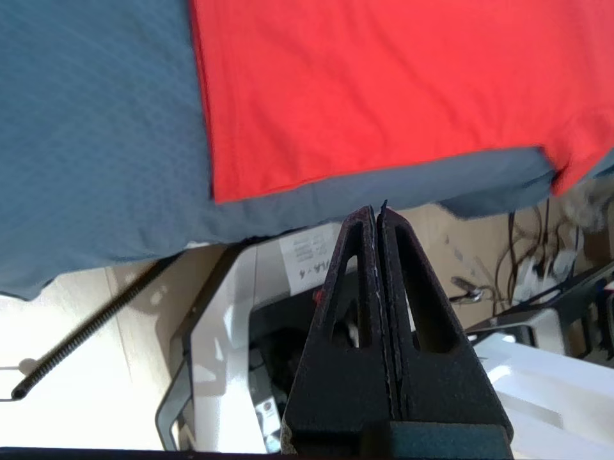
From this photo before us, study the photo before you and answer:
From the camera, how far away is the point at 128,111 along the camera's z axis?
0.268m

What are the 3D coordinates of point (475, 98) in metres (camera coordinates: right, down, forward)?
(0.171, -0.133, 0.411)

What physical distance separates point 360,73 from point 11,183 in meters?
0.256

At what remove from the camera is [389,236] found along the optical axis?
0.111m

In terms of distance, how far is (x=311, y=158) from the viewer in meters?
0.339

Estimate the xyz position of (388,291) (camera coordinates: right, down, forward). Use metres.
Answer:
(0.019, 0.014, 0.097)

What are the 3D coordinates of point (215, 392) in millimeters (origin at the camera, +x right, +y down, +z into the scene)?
(-140, 251, 649)

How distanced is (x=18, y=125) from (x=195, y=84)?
0.103 meters

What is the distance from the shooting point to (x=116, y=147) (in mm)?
272

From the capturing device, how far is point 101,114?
262mm

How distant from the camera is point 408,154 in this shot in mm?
387

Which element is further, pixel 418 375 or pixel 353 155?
pixel 353 155

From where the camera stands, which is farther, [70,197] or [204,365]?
[204,365]

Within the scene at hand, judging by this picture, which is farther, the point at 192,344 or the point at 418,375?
the point at 192,344

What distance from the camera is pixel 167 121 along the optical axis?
0.920ft

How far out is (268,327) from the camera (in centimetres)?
68.9

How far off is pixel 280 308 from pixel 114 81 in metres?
0.492

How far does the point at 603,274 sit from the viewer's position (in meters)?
0.591

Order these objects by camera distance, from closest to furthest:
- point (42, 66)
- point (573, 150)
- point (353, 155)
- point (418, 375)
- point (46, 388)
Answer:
point (418, 375), point (42, 66), point (353, 155), point (573, 150), point (46, 388)

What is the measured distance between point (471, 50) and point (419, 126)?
102mm

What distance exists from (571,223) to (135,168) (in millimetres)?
1540

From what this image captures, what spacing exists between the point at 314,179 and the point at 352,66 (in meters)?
0.098

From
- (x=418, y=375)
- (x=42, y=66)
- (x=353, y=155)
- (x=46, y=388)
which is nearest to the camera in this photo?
(x=418, y=375)
